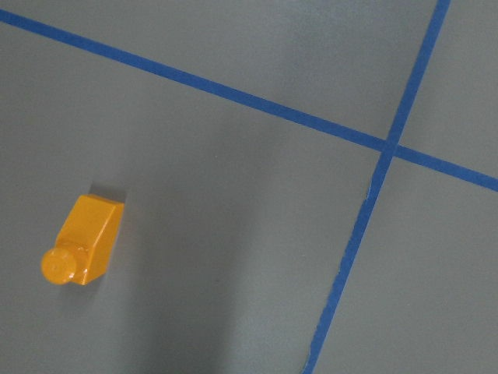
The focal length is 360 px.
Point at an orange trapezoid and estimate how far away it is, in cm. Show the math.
Pixel: (82, 241)
Edges: (69, 282), (95, 196)
Apparent span = sqrt((95 - 69)**2 + (282 - 196)**2) = 90 px
Physical span ~ 6.8 cm
Distance from the camera = focal length * physical span / apparent span = 360 * 6.8 / 90 = 27.2 cm
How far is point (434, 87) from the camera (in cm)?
29.4
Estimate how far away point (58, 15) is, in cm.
30.3
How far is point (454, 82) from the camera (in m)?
0.293
